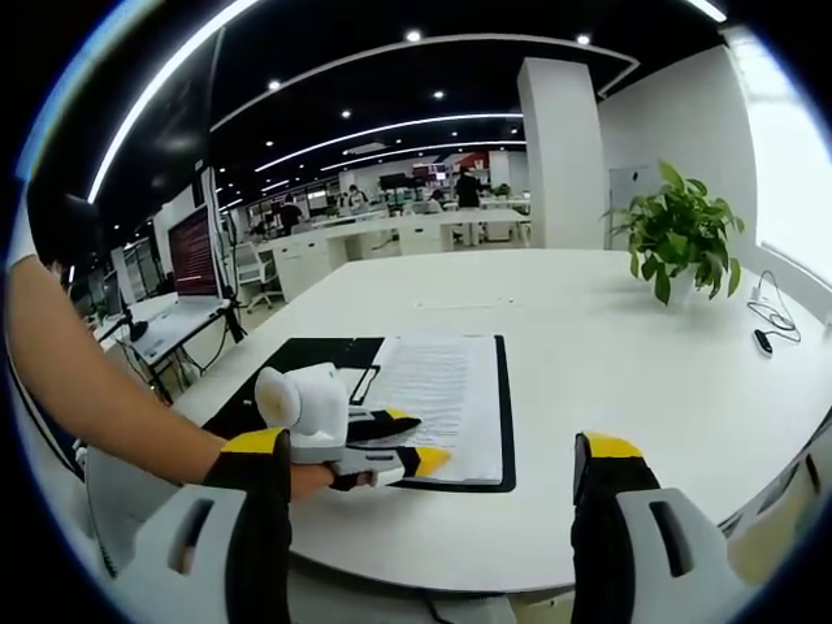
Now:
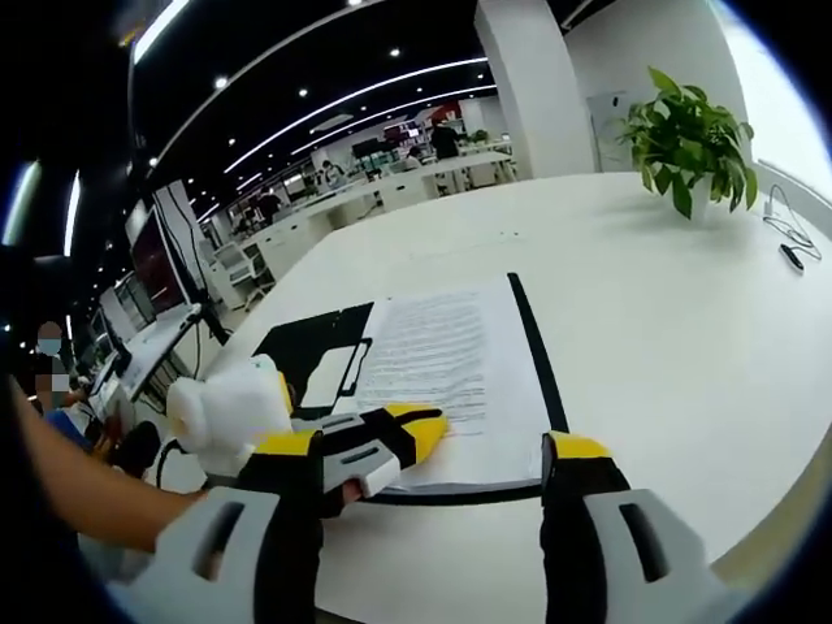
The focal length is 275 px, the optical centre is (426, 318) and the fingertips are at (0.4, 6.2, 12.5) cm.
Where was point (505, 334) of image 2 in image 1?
[482, 384]
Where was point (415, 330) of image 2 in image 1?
[415, 367]
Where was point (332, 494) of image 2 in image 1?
[350, 477]
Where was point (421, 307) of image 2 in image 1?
[422, 350]
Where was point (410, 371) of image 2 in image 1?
[407, 395]
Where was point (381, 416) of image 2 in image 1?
[385, 417]
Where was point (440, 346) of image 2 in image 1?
[432, 382]
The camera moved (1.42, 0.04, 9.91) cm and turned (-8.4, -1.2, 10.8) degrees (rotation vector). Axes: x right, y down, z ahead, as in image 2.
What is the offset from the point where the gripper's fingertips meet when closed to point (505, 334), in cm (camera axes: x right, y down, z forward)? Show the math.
In image 1: (482, 384)
Lens distortion: too large to triangulate
Depth ≈ 29.0 cm
Right of the camera ≈ 8.5 cm
Down from the camera ≈ 1.8 cm
Offset = (right, down, depth) - fingertips = (8.5, 1.8, 29.0) - (0.4, 6.2, 12.5) = (8.1, -4.4, 16.5) cm
If I closed now, would that point be between the fingertips? no
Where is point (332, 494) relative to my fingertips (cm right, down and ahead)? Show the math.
In image 1: (350, 477)
Lens distortion: too large to triangulate
Depth ≈ 13.2 cm
Right of the camera ≈ -5.6 cm
Down from the camera ≈ 10.5 cm
Offset = (right, down, depth) - fingertips = (-5.6, 10.5, 13.2) - (0.4, 6.2, 12.5) = (-6.0, 4.3, 0.7) cm
If I closed now, would that point be between the fingertips? no
